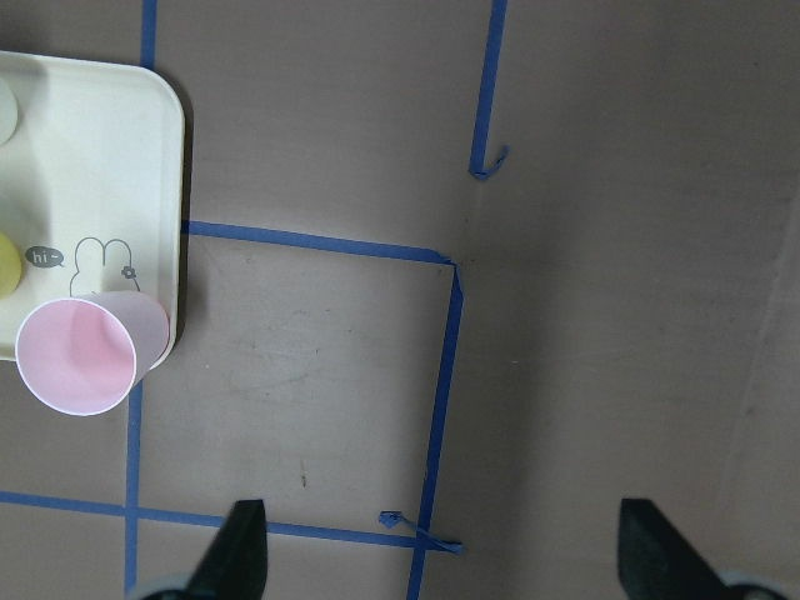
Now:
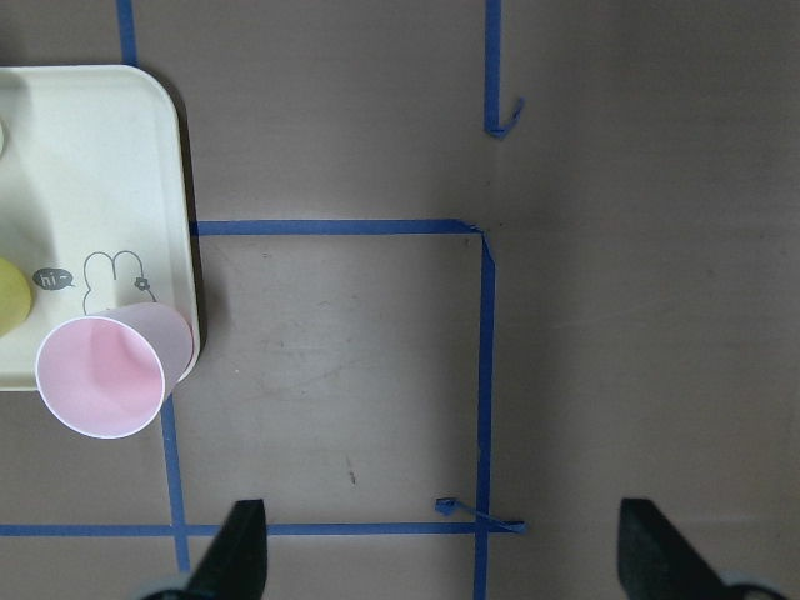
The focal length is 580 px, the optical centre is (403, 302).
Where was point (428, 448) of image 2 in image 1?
[379, 461]
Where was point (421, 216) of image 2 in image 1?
[400, 243]
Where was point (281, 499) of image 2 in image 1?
[232, 493]
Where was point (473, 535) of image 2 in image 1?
[411, 550]
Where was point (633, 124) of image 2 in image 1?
[604, 184]
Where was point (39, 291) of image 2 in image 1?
[29, 267]
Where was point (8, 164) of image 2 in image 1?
[17, 144]
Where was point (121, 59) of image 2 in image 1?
[139, 60]
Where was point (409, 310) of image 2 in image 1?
[378, 329]
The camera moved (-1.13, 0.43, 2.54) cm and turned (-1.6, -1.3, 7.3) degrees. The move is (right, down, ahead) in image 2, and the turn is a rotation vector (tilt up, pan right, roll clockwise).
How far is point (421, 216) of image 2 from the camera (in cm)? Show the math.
In image 1: (400, 243)
Lens distortion: small
With the camera's turn undone = (400, 243) rotated by (1.6, 1.3, -7.3) degrees = (405, 227)
Disparity in x = 405 - 421 = -16 px
Pixels from centre = 405 - 403 = 2 px
Depth = (focal length · move right - pixels from centre · move ahead) / disparity = (580 · (-1.13) - 2 · 2.54) / (-16) = (-655.4 - 5.08) / (-16) = -660.48 / (-16) = 41.3 cm
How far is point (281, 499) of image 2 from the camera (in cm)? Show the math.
In image 1: (232, 493)
Lens distortion: small
With the camera's turn undone = (232, 493) rotated by (1.6, 1.3, -7.3) degrees = (272, 493)
Disparity in x = 272 - 281 = -9 px, too small to triangulate
Estimated depth ≈ 45.5 cm
